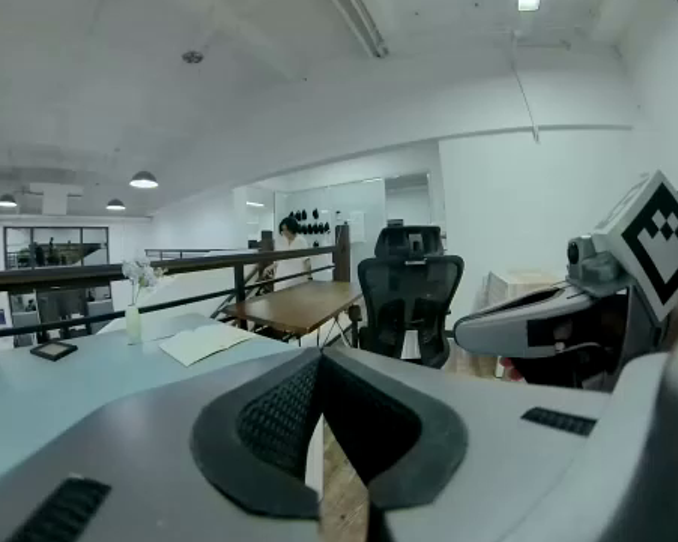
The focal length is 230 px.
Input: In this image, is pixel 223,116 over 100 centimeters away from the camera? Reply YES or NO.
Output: YES.
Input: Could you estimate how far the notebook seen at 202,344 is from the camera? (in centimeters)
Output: I'd estimate 68.0 centimeters.
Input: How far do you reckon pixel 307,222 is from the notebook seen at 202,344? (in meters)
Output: About 4.505 meters, straight-line.
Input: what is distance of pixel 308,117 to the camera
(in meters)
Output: 2.573 meters, roughly.
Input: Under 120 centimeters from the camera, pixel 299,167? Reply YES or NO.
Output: NO.
